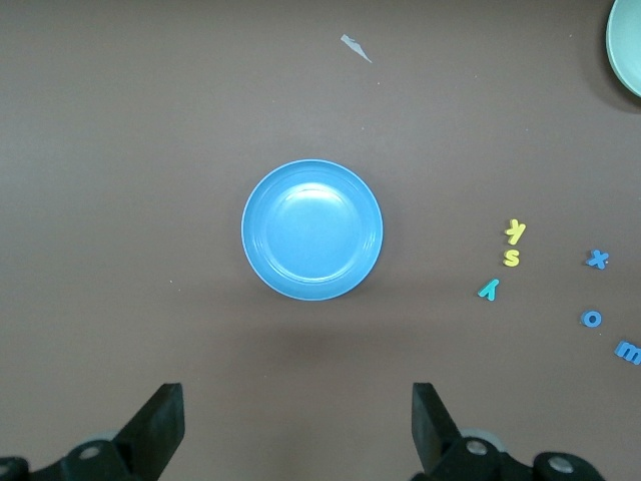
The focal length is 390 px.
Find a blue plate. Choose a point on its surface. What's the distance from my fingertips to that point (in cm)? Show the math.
Where the fingertips would meet: pixel (299, 391), depth ≈ 16.4 cm
Blue plate: pixel (312, 220), depth ≈ 55.6 cm
Ahead = object depth - fingertip depth = 55.6 - 16.4 = 39.2 cm
Right of the fingertips ≈ -0.5 cm
Down from the fingertips ≈ -9.6 cm
Distance = √(ahead² + right² + down²) = √(39.2² + (-0.5)² + (-9.6)²) = 40.4 cm
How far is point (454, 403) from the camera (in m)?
0.587
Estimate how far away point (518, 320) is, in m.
0.572
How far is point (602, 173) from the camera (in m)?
0.547
